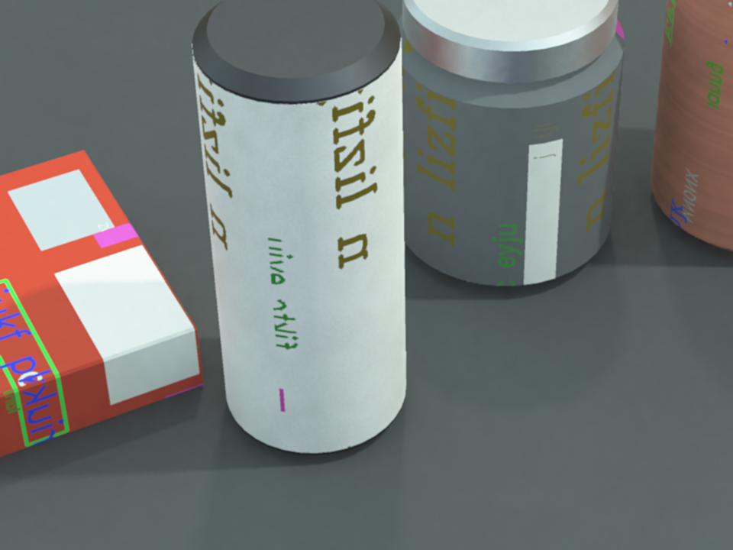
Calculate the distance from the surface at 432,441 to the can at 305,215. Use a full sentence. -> The vector from the surface at 432,441 to the can at 305,215 has a length of 9.9 cm.
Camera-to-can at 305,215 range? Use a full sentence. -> Seen from the camera, the can at 305,215 lies at a depth of 51.3 cm.
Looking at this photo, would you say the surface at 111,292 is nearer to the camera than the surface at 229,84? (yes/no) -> No.
